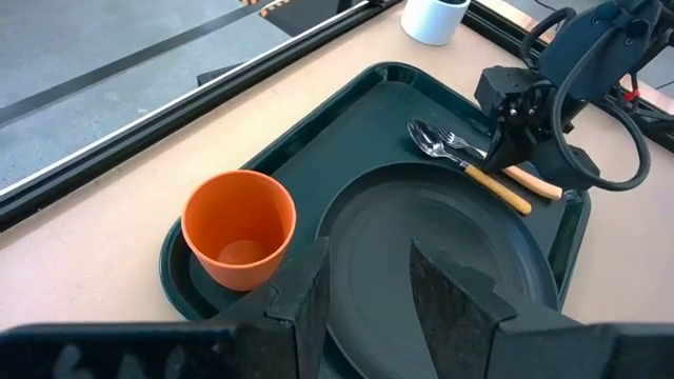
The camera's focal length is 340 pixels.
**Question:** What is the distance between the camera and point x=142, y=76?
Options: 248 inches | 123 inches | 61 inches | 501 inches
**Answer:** 61 inches

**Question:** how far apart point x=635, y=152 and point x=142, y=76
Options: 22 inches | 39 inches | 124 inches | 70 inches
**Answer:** 70 inches

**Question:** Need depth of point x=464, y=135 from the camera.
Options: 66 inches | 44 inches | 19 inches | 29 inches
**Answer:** 19 inches

